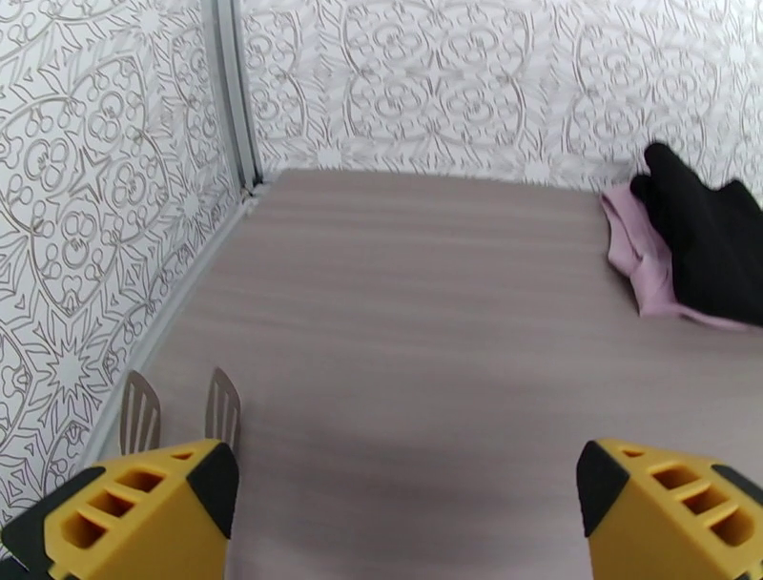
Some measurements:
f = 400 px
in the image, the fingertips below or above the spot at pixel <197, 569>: above
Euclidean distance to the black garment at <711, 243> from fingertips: 29.1 cm
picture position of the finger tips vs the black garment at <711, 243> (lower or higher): lower
